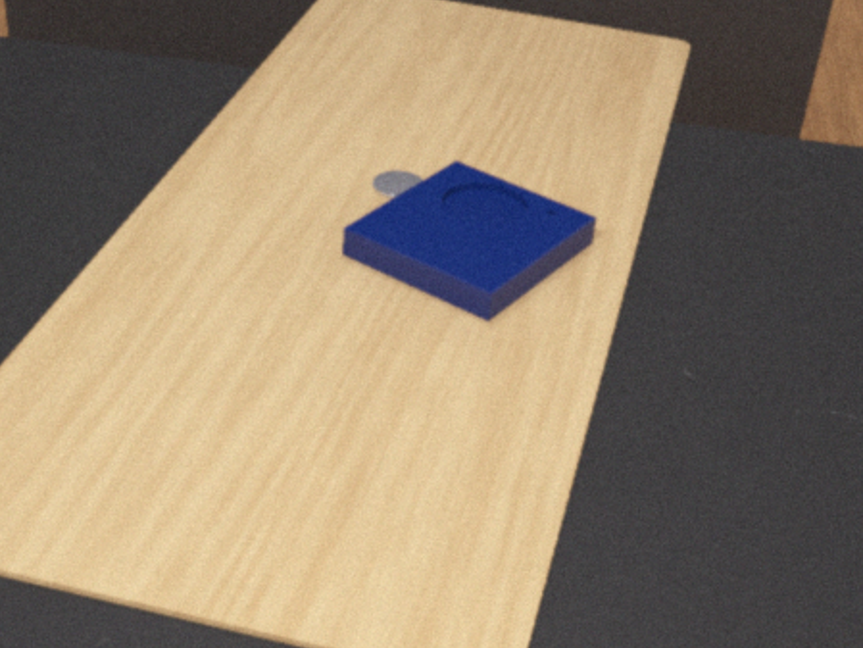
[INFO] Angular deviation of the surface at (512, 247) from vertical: 90 degrees
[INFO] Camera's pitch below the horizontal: 34 degrees
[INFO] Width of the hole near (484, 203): 3.9cm
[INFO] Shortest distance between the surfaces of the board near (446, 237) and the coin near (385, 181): 0.6cm
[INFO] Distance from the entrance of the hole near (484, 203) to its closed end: 0.3cm
